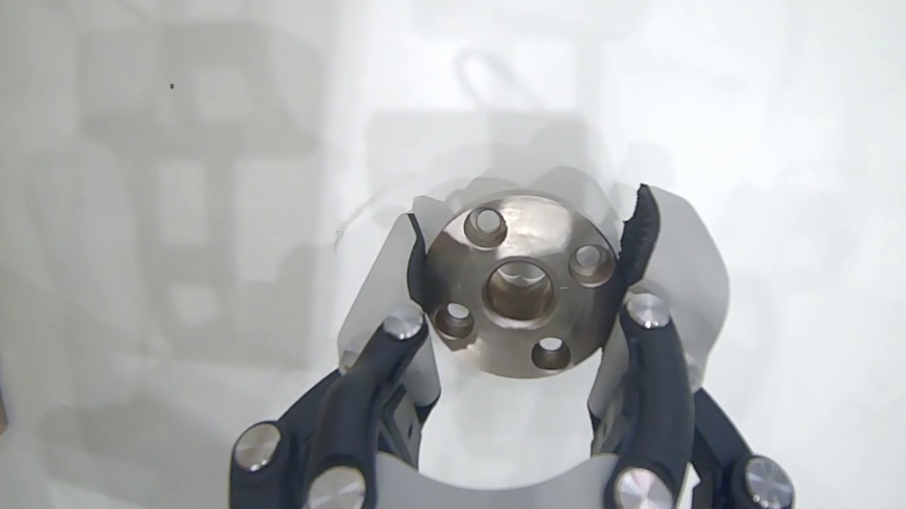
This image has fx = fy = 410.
The physical width of the round metal flange seen at [522, 290] comes out to 4 cm.
From where the picture was taken, the round metal flange seen at [522, 290] is about 10 cm away.
